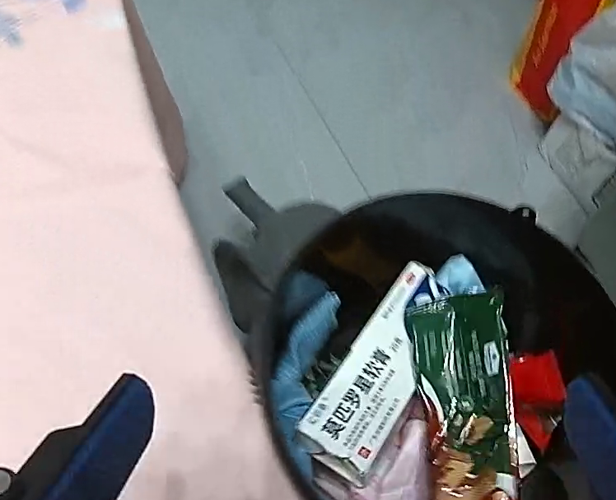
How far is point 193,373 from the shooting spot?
0.685 feet

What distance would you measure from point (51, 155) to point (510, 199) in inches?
32.50

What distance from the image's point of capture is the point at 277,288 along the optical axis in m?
0.23

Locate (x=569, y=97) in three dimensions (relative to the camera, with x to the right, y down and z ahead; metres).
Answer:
(0.500, -0.296, 0.852)

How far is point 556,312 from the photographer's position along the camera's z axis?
0.30 meters

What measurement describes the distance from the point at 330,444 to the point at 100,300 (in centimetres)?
12.3

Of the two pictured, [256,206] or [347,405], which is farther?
[256,206]

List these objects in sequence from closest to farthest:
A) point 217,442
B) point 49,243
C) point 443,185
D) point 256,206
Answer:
point 217,442
point 49,243
point 256,206
point 443,185

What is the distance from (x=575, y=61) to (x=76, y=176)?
2.986 ft

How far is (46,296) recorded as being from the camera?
0.21m

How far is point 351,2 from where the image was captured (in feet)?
3.81

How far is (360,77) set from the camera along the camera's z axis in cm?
99.6

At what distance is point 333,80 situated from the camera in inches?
38.37

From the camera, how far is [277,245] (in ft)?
1.52

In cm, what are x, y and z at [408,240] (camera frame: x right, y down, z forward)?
(6.0, -0.6, 30.0)

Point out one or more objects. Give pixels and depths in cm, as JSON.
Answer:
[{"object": "green snack packet", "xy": [464, 408], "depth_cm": 23.9}, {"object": "white medicine box", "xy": [365, 394], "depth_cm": 24.1}, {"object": "black bin", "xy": [615, 342], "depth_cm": 26.3}]

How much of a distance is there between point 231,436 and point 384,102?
87.1cm

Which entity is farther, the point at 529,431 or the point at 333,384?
the point at 529,431
